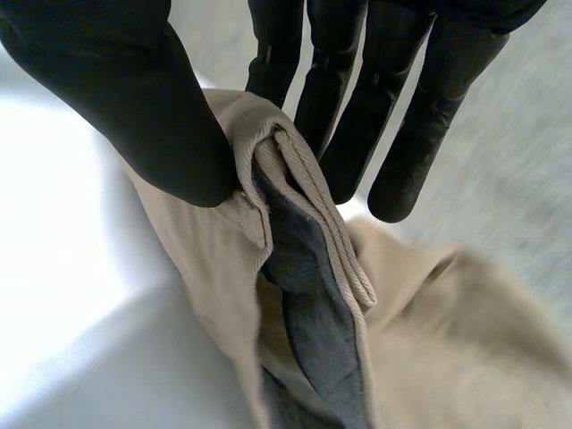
Query: Please identify which of point (557,112) and point (62,165) is nearest the camera.
1. point (62,165) 2. point (557,112)
Result: 1
Query: Give the depth of point (570,179) relative to the camera.
1. 91.4 cm 2. 50.6 cm
Result: 2
Query: i need the depth for point (40,155)
1. 95.6 cm 2. 51.0 cm 3. 27.2 cm
Result: 3
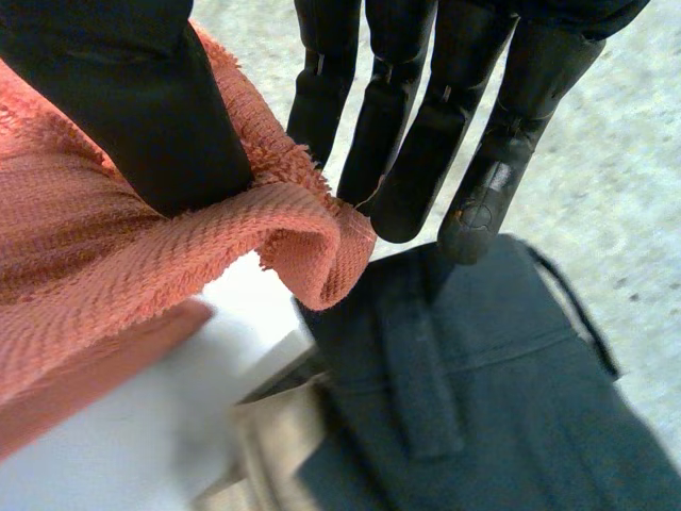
Query: Give the depth of the dark garment at (480,395) relative to the camera.
1. 11.1 cm 2. 6.1 cm 3. 3.4 cm
Result: 1
Query: i need the depth for point (482,329)
1. 11.8 cm 2. 25.2 cm
Result: 1
